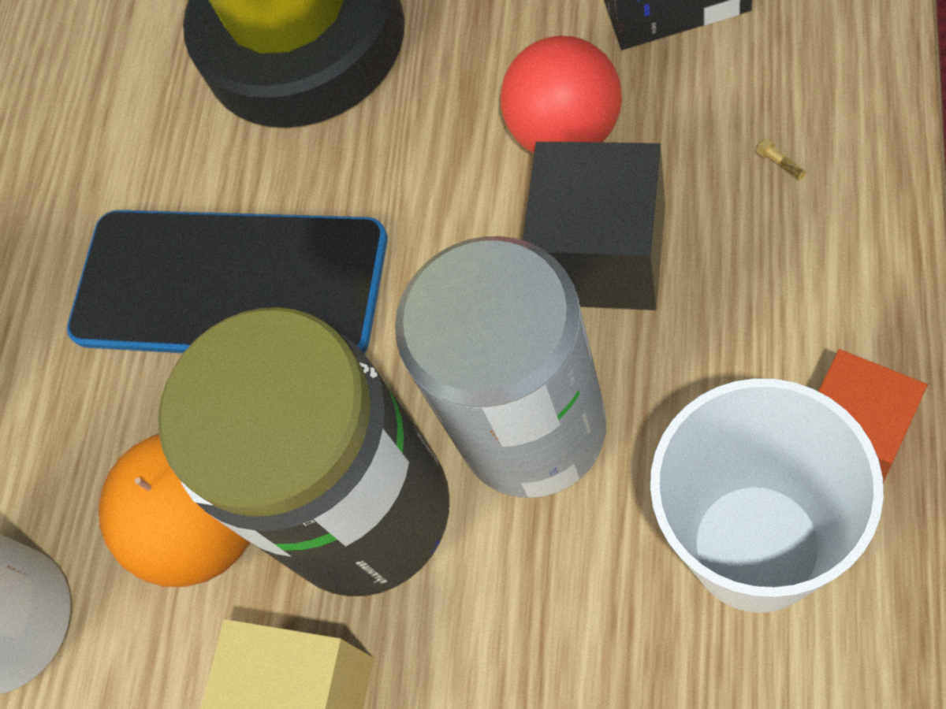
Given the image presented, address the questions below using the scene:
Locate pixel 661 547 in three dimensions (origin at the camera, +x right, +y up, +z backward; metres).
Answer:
(0.078, -0.080, -0.494)

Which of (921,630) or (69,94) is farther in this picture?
(69,94)

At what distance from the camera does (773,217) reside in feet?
1.779

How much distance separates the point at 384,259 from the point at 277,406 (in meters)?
0.186

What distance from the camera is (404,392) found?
0.543m

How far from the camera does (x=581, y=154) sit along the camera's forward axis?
511 mm

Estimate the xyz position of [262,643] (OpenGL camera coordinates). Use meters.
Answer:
(-0.081, -0.112, -0.459)

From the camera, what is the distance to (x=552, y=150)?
0.514 m

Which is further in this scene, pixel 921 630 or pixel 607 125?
pixel 607 125

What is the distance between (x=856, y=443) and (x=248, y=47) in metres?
0.357

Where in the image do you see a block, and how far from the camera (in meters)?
[601,218], 0.497 meters

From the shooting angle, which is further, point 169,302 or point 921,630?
point 169,302

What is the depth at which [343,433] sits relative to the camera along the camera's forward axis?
15.30 inches

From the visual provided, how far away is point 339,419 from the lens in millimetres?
391

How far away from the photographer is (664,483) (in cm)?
42.1

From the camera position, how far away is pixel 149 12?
2.172 feet

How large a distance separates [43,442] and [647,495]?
28.8 centimetres

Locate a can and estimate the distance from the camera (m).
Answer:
[504, 363], 0.405 m

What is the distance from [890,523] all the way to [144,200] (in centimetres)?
39.3
